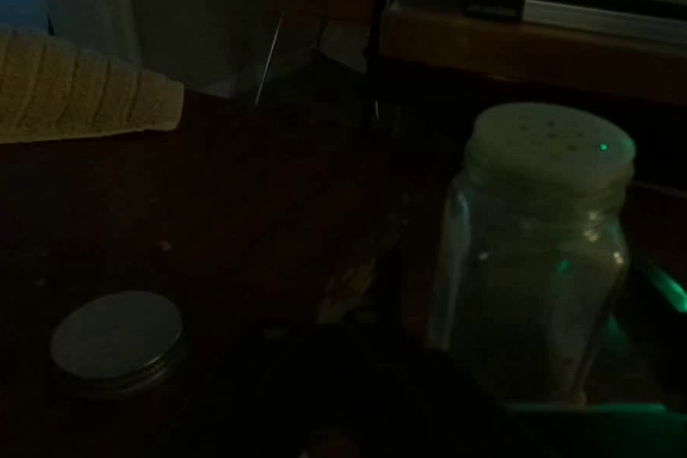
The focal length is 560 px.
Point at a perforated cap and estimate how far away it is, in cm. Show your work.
Position in the image: (552, 152)
Opposite edges: (474, 129), (632, 163)
Size in pixels = √((632 − 474)² + (163 − 129)²) = 162 px
True size ≈ 3.8 cm
Distance = focal length × true size / size in pixels = 560 × 3.8 / 162 = 13.1 cm
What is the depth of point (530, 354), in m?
0.154
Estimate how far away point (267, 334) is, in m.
0.113
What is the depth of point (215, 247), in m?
0.263
